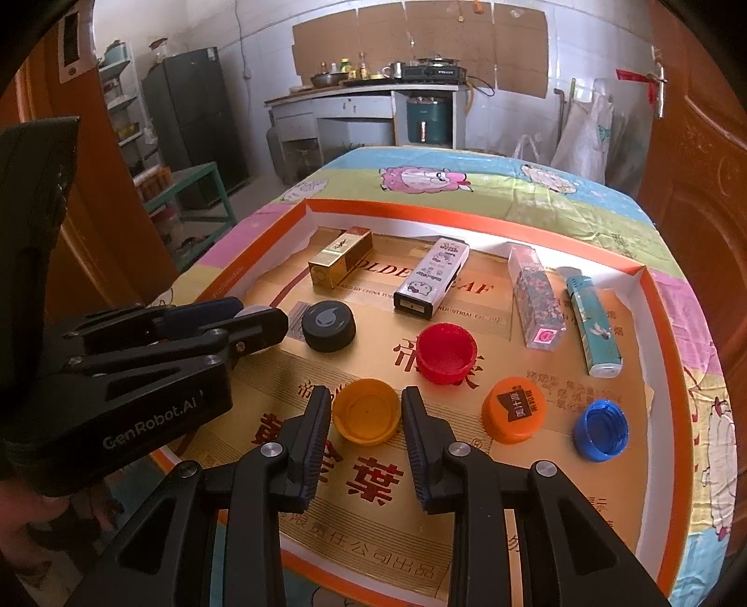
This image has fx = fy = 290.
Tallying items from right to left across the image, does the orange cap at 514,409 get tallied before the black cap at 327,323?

yes

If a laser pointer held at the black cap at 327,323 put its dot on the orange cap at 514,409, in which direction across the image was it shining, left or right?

right

